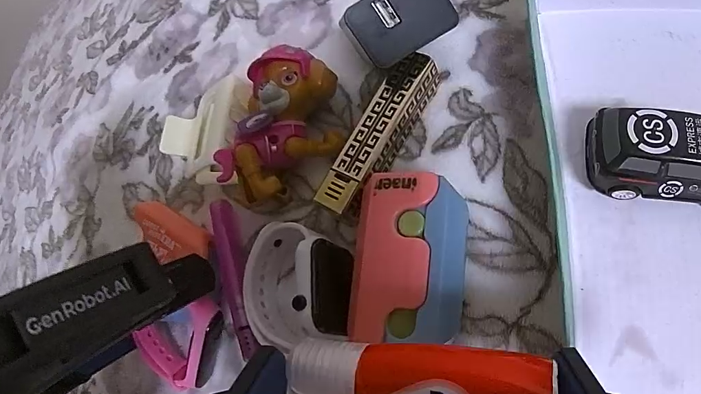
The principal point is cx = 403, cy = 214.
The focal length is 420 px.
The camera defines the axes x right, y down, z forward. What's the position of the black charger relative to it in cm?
(-0.5, -8.8, 15.1)
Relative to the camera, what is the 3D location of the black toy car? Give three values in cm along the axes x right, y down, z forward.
(8.5, -2.6, 12.0)
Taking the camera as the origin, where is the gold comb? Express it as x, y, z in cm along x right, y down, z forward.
(-1.1, -4.2, 16.5)
